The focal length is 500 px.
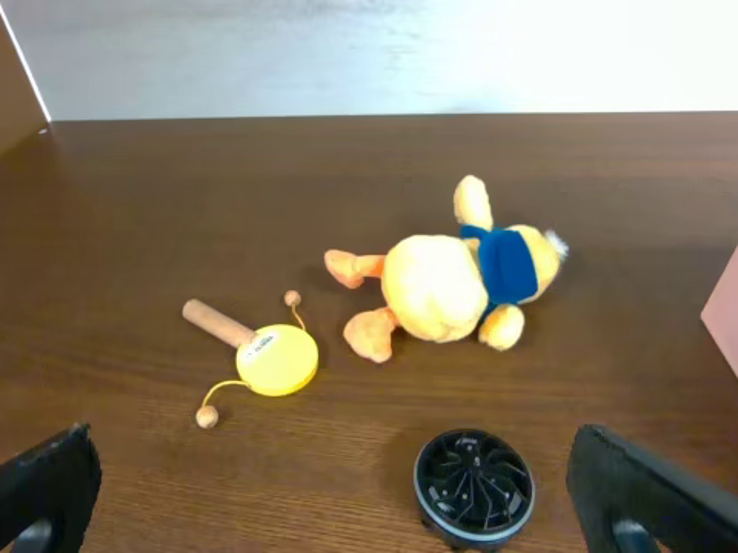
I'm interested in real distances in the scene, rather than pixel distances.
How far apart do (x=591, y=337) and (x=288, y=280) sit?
0.21 meters

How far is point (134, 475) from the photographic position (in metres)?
0.26

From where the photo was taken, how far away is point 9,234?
0.45 meters

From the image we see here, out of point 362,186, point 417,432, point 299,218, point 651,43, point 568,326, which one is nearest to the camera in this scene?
point 417,432

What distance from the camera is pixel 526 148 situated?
1.707ft

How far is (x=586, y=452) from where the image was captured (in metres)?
0.09

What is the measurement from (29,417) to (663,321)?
1.298 feet

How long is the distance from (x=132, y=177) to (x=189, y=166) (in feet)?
0.20

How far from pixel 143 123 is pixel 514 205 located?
1.614ft

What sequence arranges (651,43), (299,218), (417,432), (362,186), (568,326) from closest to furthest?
(417,432), (568,326), (299,218), (362,186), (651,43)

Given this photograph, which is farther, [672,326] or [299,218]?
[299,218]

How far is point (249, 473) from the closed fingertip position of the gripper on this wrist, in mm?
181

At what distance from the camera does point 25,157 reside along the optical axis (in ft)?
1.92

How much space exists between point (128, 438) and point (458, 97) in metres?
0.50

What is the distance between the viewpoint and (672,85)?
553mm

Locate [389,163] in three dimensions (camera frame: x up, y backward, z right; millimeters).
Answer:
(115, -511, 20)

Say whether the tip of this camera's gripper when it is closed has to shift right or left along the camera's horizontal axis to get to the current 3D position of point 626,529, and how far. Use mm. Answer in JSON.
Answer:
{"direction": "right", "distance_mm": 50}

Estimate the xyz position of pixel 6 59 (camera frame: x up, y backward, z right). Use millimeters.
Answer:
(275, -597, -458)

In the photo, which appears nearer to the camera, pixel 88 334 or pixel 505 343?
pixel 505 343

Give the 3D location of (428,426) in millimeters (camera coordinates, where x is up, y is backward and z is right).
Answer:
(-81, -272, 31)

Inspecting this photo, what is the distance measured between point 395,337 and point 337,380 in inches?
1.95

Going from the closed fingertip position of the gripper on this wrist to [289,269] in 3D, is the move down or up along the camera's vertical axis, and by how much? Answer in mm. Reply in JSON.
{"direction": "up", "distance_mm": 39}

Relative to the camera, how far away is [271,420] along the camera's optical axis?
10.99 inches

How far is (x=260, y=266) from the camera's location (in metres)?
0.39

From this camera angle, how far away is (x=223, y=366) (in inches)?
12.26

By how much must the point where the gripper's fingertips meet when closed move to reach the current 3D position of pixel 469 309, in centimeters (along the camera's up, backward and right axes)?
(1.5, -19.0, 6.3)

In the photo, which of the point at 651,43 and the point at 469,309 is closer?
the point at 469,309
